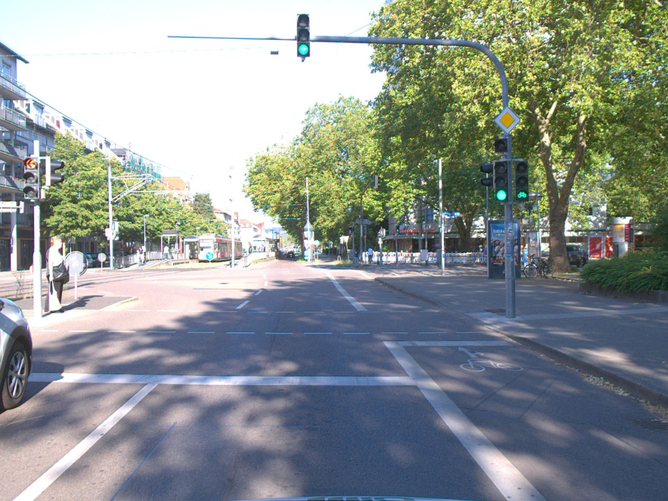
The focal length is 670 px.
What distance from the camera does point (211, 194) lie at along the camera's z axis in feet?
181

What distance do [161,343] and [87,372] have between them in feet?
8.38

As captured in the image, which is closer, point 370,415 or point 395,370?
point 370,415

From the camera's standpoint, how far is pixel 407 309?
679 inches

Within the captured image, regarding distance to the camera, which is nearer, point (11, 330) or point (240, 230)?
point (11, 330)

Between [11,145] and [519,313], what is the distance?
58.9m

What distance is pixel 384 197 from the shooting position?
69.8 metres

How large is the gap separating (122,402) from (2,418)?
3.60ft

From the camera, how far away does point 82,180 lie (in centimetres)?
7114

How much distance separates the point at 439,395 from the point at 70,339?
21.9 feet

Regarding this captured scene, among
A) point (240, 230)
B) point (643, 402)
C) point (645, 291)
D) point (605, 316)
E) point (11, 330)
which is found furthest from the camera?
point (240, 230)

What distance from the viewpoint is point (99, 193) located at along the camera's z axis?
73.9m

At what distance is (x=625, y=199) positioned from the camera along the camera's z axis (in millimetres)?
69493

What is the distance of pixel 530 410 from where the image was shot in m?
6.68

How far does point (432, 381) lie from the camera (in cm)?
799

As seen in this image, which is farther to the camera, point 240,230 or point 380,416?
point 240,230

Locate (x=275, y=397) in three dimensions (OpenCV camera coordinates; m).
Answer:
(-0.61, 1.46, 7.05)

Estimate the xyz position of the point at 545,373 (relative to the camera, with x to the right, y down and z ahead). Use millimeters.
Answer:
(2657, 1473, 8517)

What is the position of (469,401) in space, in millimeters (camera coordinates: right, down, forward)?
(1413, 1503, 7082)

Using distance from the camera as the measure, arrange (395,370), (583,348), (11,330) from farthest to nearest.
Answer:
(583,348) → (395,370) → (11,330)

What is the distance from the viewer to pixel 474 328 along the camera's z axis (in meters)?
13.0

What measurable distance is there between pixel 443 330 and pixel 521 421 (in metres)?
6.19

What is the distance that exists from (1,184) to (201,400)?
58006 millimetres
